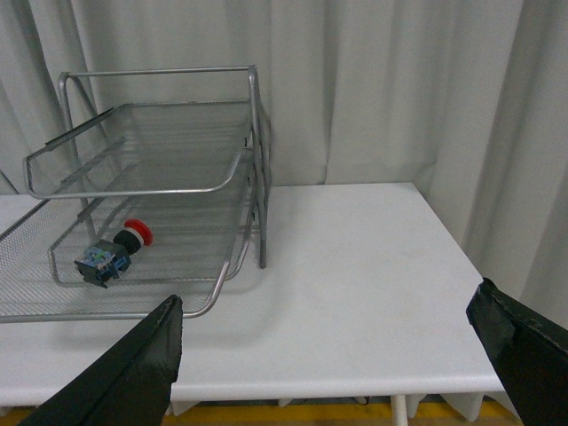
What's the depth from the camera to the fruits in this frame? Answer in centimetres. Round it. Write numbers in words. fruits not found
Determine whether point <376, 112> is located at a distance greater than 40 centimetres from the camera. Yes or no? yes
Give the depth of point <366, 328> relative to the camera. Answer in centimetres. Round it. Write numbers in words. forty-three centimetres
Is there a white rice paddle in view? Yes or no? no
